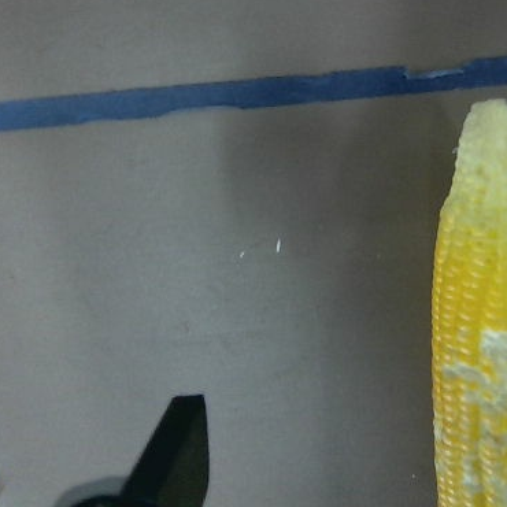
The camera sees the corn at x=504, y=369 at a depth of 15 cm.
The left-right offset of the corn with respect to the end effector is 3 cm to the right.
